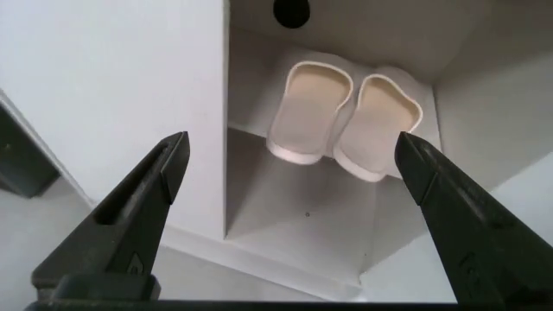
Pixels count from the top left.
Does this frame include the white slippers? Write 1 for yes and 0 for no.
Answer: 1
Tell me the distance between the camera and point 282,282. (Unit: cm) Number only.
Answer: 45.0
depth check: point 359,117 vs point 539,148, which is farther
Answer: point 359,117
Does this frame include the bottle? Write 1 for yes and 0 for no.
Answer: 0
